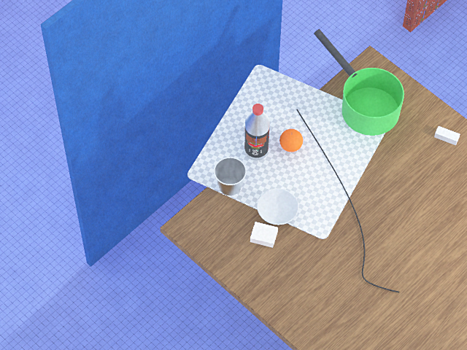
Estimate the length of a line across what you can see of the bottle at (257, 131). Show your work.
Physical span ≈ 6.3 cm
Endpoints: (245, 131), (269, 132)
Apparent span = √((269 − 245)² + (132 − 131)²) = 24 px
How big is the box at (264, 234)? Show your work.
Physical span ≈ 6.3 cm
Endpoints: (252, 231), (275, 237)
Apparent span = √((275 − 252)² + (237 − 231)²) = 24 px
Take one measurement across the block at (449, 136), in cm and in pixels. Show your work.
Physical span ≈ 6.5 cm
Endpoints: (436, 131), (457, 139)
Apparent span = √((457 − 436)² + (139 − 131)²) = 22 px
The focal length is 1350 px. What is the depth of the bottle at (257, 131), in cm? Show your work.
Depth = focal length × physical span / apparent span = 1350 × 6.3 / 24 = 354.4 cm
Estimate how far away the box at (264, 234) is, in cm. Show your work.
Depth = focal length × physical span / apparent span = 1350 × 6.3 / 24 = 354.4 cm
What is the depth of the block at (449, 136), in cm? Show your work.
Depth = focal length × physical span / apparent span = 1350 × 6.5 / 22 = 398.9 cm
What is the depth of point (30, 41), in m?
4.876
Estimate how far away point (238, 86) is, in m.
4.383
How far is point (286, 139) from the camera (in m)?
3.747
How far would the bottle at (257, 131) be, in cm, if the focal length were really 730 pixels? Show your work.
Depth = focal length × physical span / apparent span = 730 × 6.3 / 24 = 191.6 cm
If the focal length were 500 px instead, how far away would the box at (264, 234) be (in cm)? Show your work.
Depth = focal length × physical span / apparent span = 500 × 6.3 / 24 = 131.2 cm
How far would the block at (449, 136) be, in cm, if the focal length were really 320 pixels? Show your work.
Depth = focal length × physical span / apparent span = 320 × 6.5 / 22 = 94.5 cm
